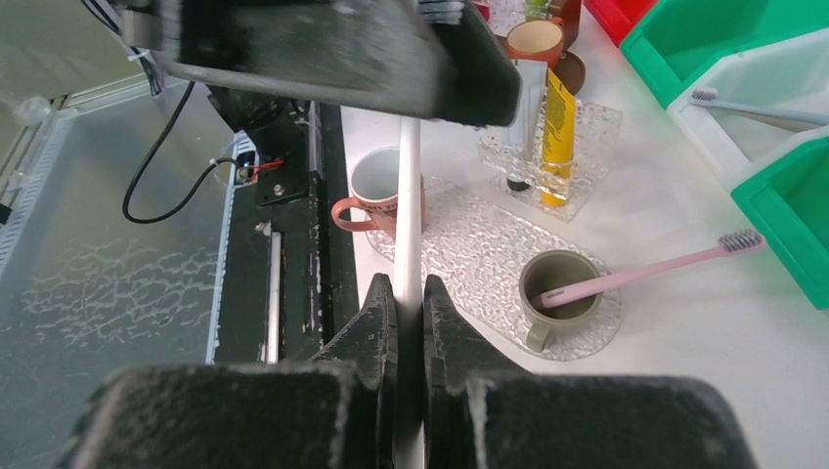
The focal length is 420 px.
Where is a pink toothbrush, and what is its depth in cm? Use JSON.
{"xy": [744, 241], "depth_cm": 24.9}
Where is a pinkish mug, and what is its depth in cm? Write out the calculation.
Location: (372, 181)
Edge pixels: (363, 231), (368, 155)
Apparent span = sqrt((368 - 363)**2 + (231 - 155)**2) = 76 px
Real span ~ 8.0 cm
Depth = focal length * real span / apparent span = 420 * 8.0 / 76 = 44.2 cm
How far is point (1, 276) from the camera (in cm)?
57.6
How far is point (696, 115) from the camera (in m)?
0.425
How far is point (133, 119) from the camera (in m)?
0.725
